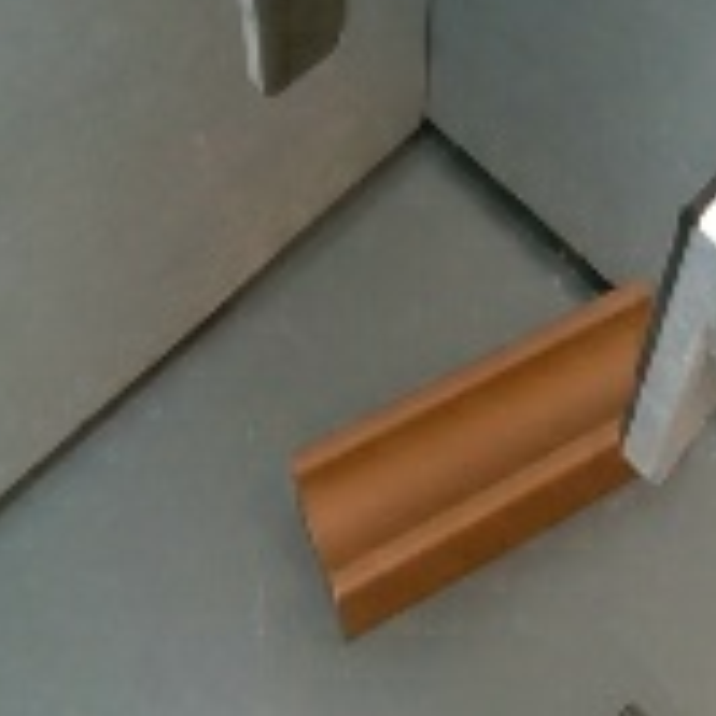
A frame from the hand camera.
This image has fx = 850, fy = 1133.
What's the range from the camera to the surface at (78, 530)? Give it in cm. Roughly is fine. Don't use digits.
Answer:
thirty-two centimetres
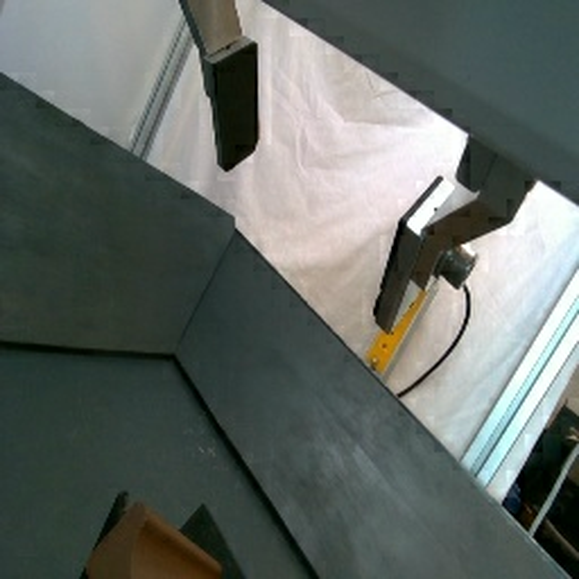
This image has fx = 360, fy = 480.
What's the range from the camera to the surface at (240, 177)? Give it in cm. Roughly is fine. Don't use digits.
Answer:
seventy-seven centimetres
